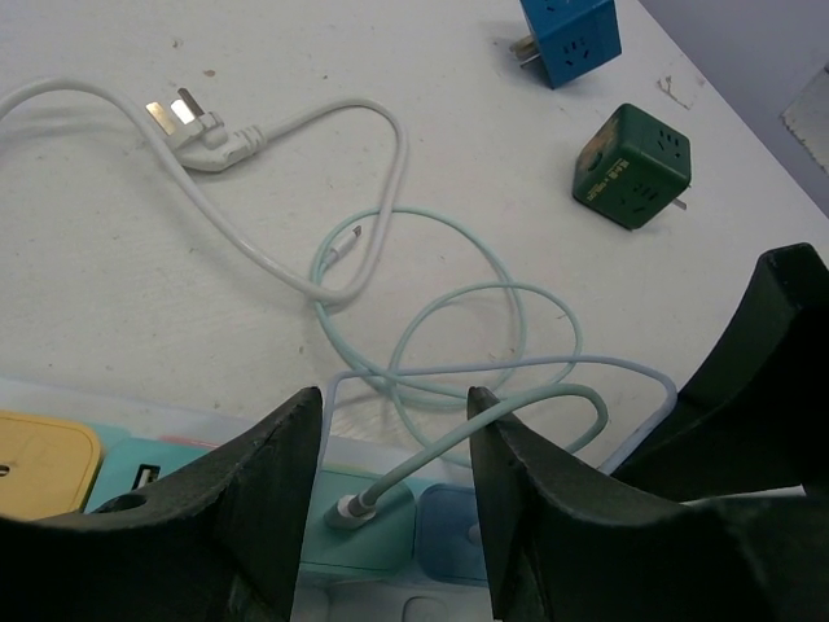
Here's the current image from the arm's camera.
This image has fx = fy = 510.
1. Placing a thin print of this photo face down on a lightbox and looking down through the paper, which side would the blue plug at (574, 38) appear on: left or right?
left
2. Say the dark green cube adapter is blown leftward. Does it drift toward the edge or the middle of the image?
the middle
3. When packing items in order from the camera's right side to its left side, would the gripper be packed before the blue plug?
no
